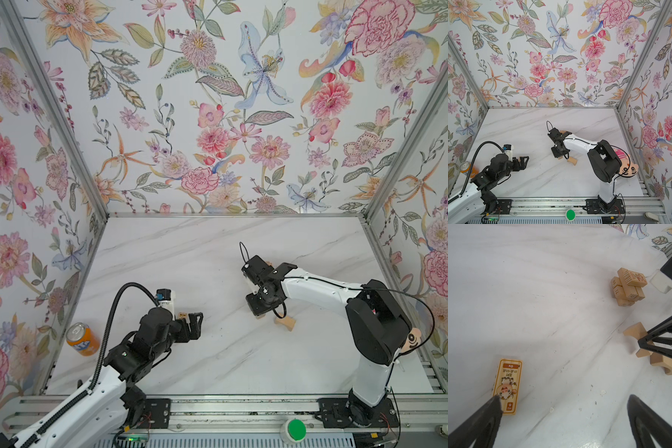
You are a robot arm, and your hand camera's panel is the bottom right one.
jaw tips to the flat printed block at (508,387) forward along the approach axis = 2 in
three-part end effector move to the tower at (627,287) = 6 in to the right, then 1 in up, then 10 in forward
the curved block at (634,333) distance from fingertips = 9 in
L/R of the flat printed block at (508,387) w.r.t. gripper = left
